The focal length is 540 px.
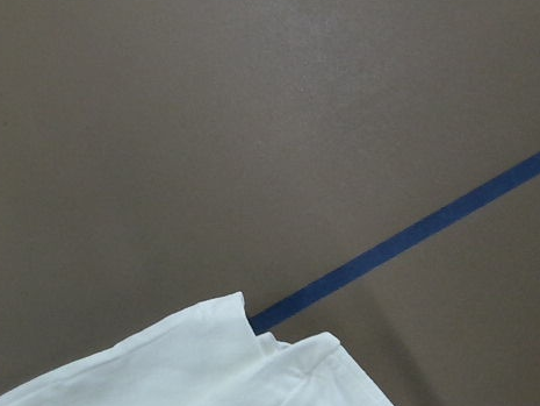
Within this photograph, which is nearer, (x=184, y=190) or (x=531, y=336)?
(x=531, y=336)

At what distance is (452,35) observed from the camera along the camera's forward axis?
0.997 feet

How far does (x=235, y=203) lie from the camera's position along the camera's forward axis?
299mm

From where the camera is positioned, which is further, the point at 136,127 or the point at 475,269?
the point at 136,127

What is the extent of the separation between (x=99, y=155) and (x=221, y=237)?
9.1 centimetres

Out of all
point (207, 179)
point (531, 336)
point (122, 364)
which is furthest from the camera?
point (207, 179)

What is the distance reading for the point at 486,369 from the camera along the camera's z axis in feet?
0.844

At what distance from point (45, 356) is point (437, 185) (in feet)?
0.761

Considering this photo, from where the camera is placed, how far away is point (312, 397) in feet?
0.864

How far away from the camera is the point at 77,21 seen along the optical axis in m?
0.347

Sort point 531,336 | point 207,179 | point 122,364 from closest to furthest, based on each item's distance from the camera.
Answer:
point 531,336 < point 122,364 < point 207,179

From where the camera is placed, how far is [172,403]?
0.274 meters

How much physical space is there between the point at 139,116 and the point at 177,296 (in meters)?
0.109

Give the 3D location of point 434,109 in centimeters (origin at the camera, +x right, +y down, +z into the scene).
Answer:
(9.0, -5.1, 29.4)

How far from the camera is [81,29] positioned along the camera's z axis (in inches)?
13.59

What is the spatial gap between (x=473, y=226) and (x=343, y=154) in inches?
3.09

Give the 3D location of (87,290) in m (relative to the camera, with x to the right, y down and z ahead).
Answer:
(-0.102, 0.049, 0.301)

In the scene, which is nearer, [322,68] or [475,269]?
[475,269]

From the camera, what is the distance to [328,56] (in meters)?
0.313

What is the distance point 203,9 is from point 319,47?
0.077m

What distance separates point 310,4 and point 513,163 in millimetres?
149

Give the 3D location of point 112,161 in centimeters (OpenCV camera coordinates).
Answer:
(-9.3, -2.4, 31.8)

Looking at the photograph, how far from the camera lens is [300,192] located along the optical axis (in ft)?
0.967
